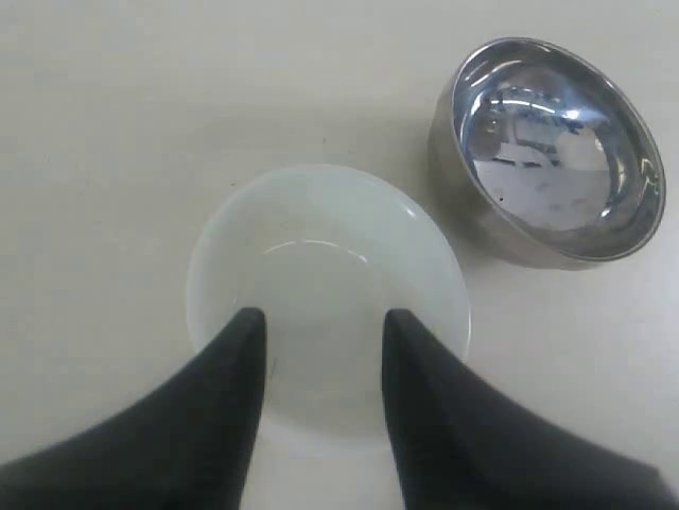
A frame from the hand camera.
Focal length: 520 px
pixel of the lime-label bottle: No lime-label bottle visible.
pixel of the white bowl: (319, 276)
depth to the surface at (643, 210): 29.7 centimeters.
